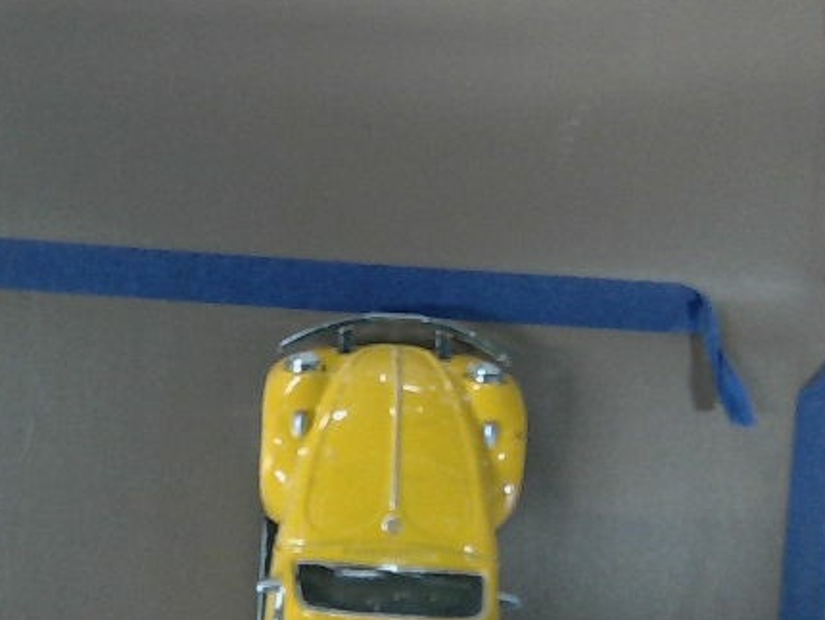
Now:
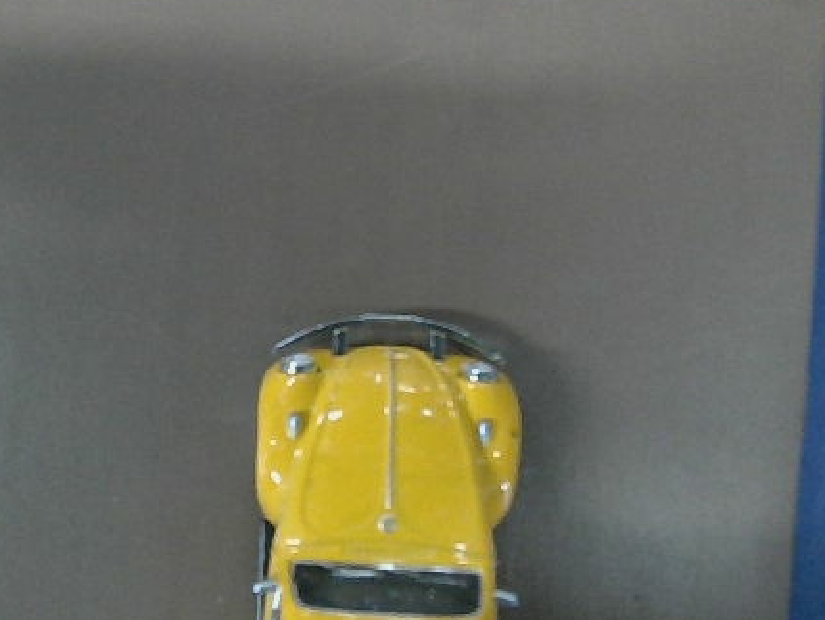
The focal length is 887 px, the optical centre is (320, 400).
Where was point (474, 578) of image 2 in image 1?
moved
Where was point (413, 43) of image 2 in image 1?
hidden
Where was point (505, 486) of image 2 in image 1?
moved
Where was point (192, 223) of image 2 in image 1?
out of view
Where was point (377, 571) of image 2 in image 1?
moved
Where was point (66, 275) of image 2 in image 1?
out of view
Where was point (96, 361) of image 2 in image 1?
out of view
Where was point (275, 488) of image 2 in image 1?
moved
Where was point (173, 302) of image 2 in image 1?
out of view
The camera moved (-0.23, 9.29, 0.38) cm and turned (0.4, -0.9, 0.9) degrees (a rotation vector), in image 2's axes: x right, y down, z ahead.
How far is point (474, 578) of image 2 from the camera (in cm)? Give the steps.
In image 1: it moved, so can't triangulate
Estimated depth ~ 14.2 cm
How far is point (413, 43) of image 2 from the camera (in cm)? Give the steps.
In image 1: hidden, so can't triangulate
Estimated depth ~ 17.9 cm
